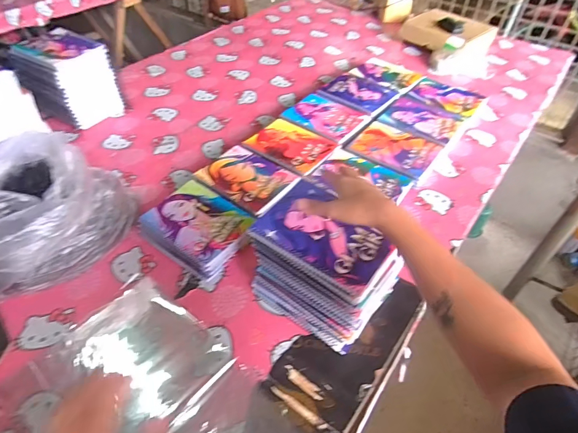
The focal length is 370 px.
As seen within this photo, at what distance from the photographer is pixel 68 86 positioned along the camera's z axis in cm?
100.2

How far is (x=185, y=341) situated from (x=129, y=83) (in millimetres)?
994

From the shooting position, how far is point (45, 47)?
1040mm

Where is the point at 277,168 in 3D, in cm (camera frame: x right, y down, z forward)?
(-2.6, -11.4, 88.5)

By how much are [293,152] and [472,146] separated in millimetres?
504

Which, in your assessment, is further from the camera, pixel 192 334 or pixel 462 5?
pixel 462 5

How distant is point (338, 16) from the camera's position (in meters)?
1.752

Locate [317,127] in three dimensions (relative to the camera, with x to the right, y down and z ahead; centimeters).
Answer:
(7.9, -24.2, 101.1)

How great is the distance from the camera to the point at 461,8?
67.15 inches

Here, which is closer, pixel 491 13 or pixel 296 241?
pixel 296 241

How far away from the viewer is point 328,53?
1.481m

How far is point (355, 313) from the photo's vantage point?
540mm

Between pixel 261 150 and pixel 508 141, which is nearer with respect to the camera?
pixel 261 150

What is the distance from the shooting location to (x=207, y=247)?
2.352 feet

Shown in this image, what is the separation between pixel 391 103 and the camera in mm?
1103

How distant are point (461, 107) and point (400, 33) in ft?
2.004

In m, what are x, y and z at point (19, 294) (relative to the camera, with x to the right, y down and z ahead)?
(-0.486, 0.141, 0.670)

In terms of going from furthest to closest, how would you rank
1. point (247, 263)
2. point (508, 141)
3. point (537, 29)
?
point (537, 29) > point (508, 141) > point (247, 263)

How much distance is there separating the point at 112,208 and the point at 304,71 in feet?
3.004

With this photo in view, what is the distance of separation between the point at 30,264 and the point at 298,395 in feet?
1.537

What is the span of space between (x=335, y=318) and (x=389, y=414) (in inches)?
40.14

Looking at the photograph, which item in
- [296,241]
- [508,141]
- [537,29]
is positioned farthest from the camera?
[537,29]

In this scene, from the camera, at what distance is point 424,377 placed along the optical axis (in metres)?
1.353
